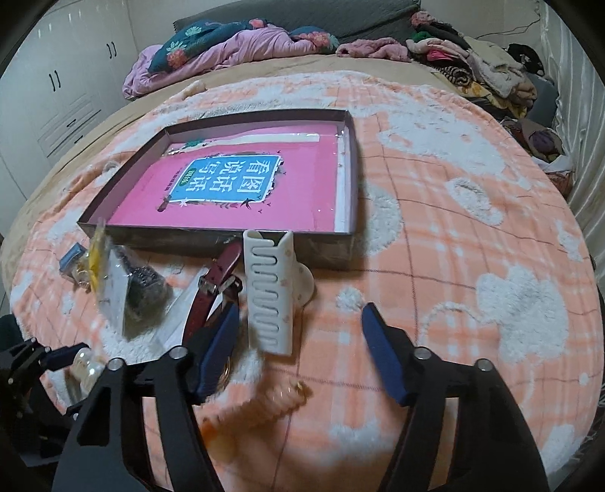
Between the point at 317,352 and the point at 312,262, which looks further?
the point at 312,262

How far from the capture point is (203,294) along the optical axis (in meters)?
0.12

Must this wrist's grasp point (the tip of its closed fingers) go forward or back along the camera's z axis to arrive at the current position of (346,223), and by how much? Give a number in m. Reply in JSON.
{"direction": "forward", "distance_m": 0.053}

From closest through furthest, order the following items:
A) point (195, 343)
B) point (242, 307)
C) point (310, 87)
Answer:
point (195, 343), point (242, 307), point (310, 87)

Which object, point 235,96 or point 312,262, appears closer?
point 312,262

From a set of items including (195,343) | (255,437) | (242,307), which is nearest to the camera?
(195,343)

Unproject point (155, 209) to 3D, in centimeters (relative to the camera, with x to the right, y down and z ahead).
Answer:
(-16.6, -4.5, 22.6)

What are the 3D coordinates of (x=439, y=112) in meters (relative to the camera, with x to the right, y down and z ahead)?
(0.300, -0.295, 0.371)

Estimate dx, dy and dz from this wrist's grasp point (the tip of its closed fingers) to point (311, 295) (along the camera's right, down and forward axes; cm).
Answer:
(0.6, -0.5, 2.9)

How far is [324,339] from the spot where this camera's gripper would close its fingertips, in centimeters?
2.8

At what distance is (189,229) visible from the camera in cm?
15.0

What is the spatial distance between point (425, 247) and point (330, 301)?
0.09 meters

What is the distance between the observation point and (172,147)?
325mm

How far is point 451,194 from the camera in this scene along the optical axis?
205 millimetres

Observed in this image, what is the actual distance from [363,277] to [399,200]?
91 mm

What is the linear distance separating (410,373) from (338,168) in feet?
0.72

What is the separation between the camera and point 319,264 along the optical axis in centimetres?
16.6

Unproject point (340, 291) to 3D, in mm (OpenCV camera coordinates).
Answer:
(28, 29, 157)

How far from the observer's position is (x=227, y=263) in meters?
0.13

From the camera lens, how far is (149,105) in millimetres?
744

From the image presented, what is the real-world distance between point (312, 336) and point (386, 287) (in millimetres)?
60

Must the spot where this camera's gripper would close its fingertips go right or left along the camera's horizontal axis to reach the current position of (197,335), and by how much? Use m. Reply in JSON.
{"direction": "left", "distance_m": 0.042}

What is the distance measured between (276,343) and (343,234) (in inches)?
2.96

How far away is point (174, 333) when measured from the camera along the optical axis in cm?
14.7

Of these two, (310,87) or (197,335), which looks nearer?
(197,335)

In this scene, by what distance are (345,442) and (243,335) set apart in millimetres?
98

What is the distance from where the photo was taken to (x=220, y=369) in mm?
80
